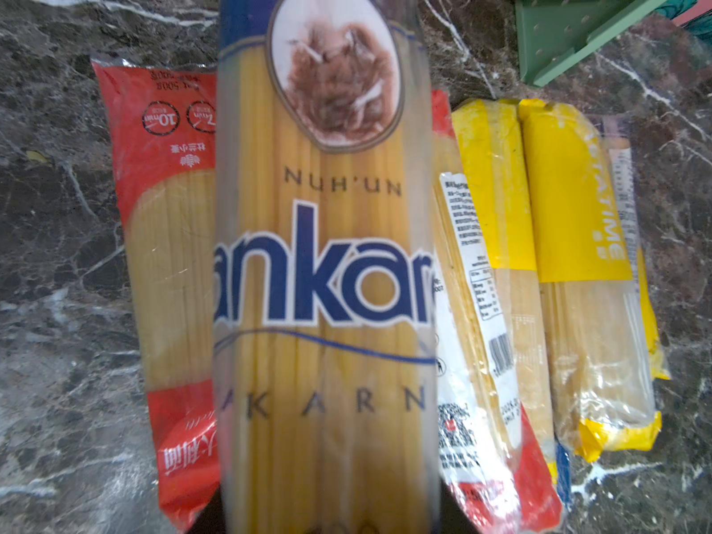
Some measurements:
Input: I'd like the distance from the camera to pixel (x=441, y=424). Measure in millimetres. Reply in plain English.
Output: The estimated depth of pixel (x=441, y=424) from the camera is 184 mm.
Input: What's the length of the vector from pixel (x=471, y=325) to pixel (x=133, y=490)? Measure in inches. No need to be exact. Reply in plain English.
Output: Between pixel (x=471, y=325) and pixel (x=133, y=490), the distance is 9 in.
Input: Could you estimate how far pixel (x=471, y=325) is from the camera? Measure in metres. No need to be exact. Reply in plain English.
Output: Pixel (x=471, y=325) is at a depth of 0.19 m.
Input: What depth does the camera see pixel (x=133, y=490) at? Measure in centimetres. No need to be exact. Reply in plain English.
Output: Seen from the camera, pixel (x=133, y=490) lies at a depth of 17 cm.
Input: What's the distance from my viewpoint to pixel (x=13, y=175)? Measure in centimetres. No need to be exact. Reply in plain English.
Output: The z-distance from the camera to pixel (x=13, y=175) is 16 cm.
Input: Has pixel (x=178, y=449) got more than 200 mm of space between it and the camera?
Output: no
